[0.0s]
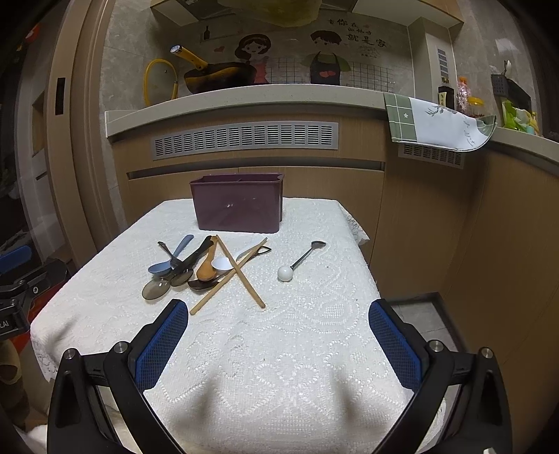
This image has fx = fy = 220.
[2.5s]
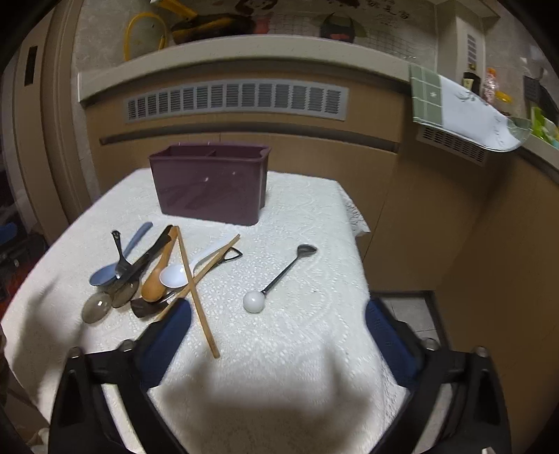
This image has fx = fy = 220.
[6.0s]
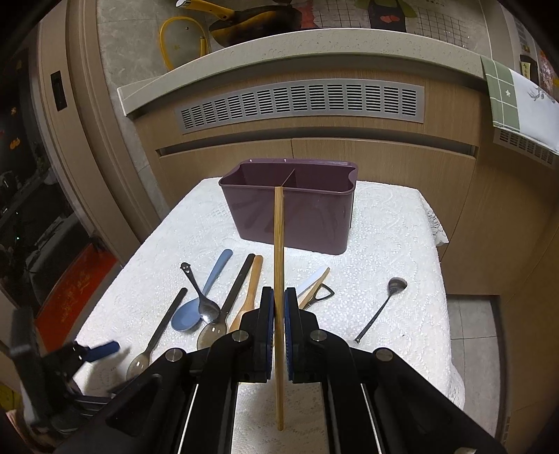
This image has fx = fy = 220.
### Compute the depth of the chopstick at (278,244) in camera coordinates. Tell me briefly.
Somewhere near 12.3 centimeters.

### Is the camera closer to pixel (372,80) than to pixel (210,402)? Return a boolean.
false

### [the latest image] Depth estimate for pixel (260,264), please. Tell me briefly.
Close to 30.6 centimeters.

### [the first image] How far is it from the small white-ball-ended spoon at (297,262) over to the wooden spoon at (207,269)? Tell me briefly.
~13.7 centimeters

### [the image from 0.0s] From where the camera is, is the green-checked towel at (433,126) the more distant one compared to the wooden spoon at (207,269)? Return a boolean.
true

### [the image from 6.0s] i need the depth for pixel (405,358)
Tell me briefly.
Depth: 17.4 centimeters.

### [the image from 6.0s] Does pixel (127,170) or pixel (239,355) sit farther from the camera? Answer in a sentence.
Pixel (127,170) lies farther out.

